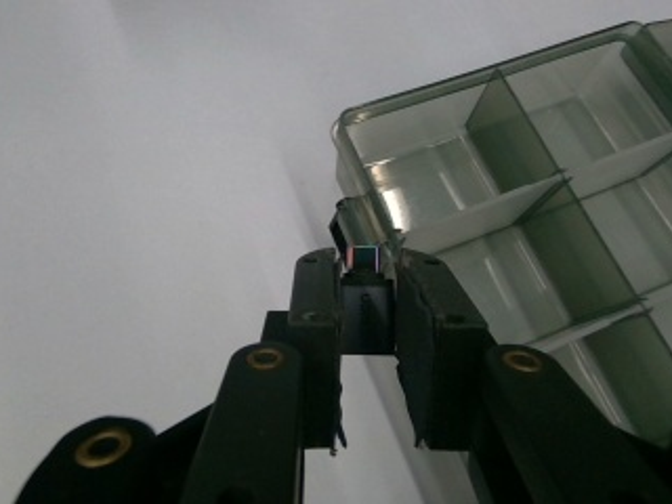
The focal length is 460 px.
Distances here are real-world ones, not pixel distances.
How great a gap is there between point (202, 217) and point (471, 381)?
0.145 m

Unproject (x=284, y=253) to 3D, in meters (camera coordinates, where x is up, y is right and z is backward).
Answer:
(0.000, -0.021, -0.186)

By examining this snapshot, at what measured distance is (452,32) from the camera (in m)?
0.228

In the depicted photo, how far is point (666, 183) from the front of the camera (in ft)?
0.662

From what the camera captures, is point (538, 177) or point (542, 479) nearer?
point (542, 479)

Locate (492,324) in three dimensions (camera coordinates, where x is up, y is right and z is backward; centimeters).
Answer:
(-2.8, 6.1, -17.9)

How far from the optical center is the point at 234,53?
0.713 feet

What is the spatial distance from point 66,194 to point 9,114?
0.168 ft

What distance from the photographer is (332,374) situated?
0.073 meters

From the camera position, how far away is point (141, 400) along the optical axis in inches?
6.47

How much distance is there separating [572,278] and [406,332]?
11.4 centimetres

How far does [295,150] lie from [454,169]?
70 millimetres

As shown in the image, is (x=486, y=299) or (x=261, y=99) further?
(x=261, y=99)

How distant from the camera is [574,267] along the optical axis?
0.168m

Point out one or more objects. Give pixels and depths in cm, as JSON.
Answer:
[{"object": "open box", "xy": [572, 211], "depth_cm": 15.8}, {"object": "small dark block", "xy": [364, 305], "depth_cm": 8.8}]

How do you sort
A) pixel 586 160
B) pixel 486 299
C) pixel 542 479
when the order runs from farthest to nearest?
1. pixel 586 160
2. pixel 486 299
3. pixel 542 479

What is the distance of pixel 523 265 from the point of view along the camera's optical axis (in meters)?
0.188

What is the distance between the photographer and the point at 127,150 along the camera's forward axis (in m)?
0.197
